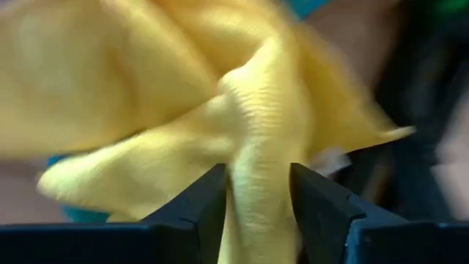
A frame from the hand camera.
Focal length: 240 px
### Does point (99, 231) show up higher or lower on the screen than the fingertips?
lower

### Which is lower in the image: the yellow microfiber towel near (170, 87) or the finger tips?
the finger tips

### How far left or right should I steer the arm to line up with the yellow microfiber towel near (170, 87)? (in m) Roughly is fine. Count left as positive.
0.05

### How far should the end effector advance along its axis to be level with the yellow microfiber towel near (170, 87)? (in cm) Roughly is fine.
3

